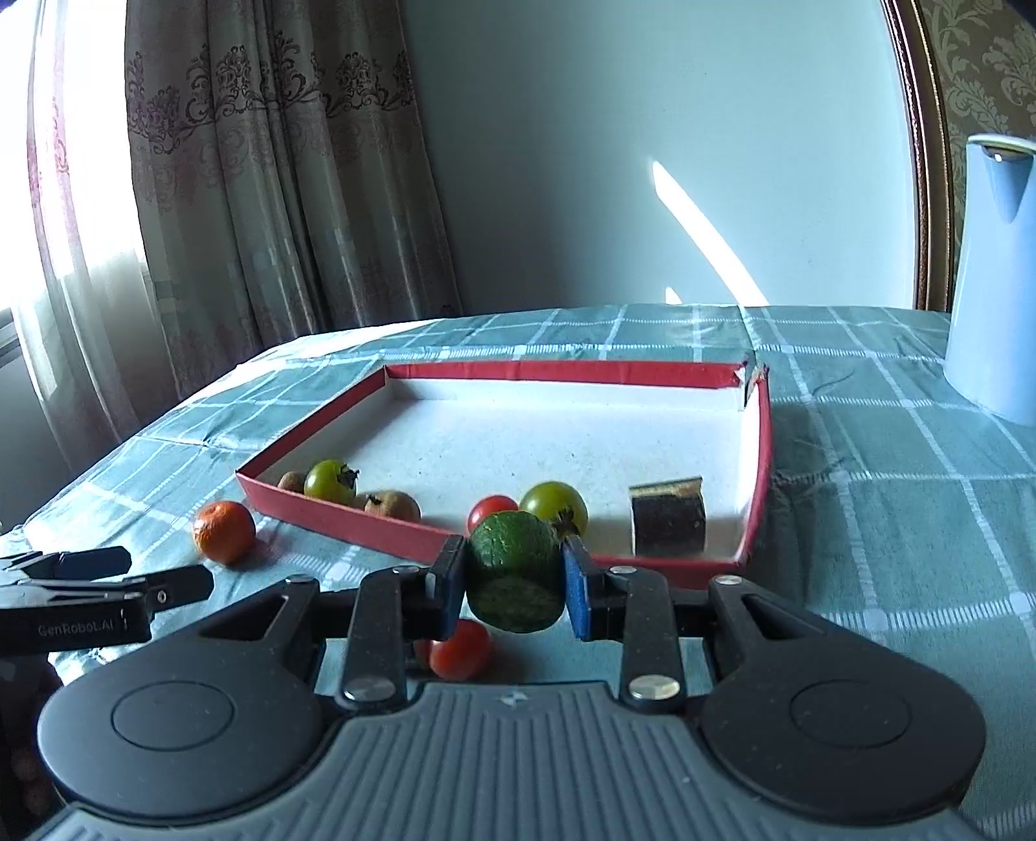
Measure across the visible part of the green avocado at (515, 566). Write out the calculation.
Physical size ~ 3.4 cm
Opposite edges: (515, 510), (515, 632)
Size in the image = 632 - 510 = 122 px
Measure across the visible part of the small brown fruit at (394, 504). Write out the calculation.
Physical size ~ 3.0 cm
Opposite edges: (367, 499), (420, 510)
Size in the image = sqrt((420 - 367)**2 + (510 - 499)**2) = 54 px
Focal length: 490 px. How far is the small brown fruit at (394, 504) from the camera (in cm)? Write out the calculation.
Depth = focal length * physical size / size in the image = 490 * 3.0 / 54 = 27.2 cm
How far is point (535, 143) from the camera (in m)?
1.057
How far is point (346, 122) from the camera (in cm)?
103.8
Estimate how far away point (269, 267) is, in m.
0.896
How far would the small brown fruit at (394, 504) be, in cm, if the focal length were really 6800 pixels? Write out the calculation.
Depth = focal length * physical size / size in the image = 6800 * 3.0 / 54 = 377.8 cm
